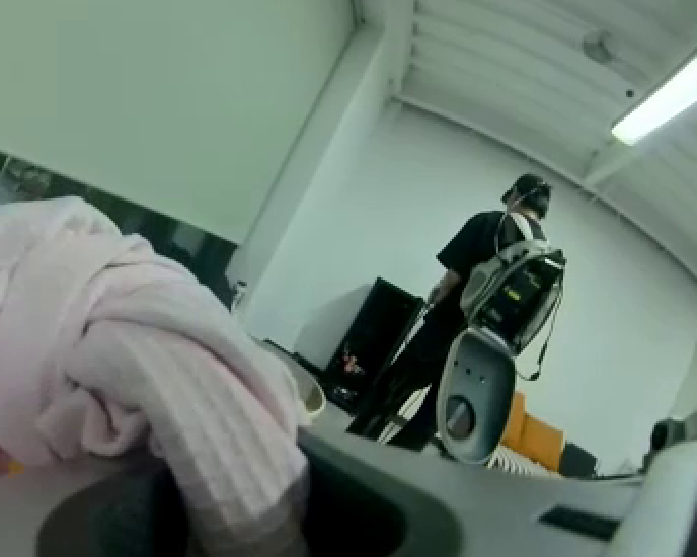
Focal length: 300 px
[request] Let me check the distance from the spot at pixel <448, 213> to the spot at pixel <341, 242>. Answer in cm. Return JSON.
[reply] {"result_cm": 97}
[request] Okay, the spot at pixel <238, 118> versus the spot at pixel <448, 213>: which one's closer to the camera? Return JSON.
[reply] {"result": "spot at pixel <238, 118>"}
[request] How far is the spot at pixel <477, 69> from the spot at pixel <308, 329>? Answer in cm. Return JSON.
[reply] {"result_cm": 257}
